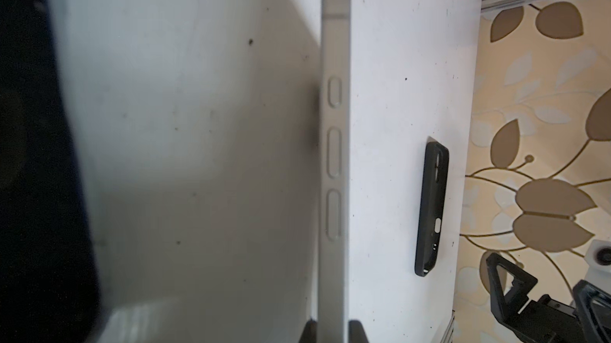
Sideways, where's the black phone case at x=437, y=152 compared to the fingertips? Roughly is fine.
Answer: Right: 13 cm
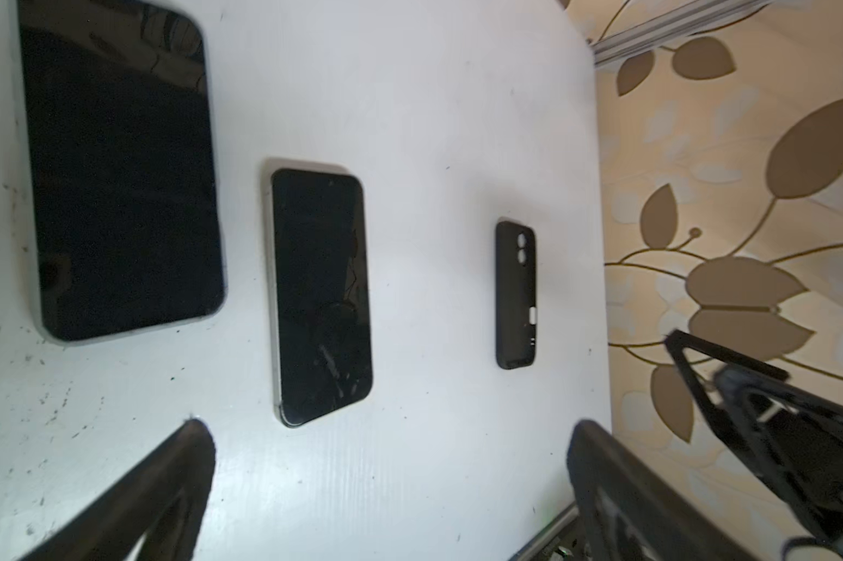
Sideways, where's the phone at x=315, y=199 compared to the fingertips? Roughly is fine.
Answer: Left: 5 cm
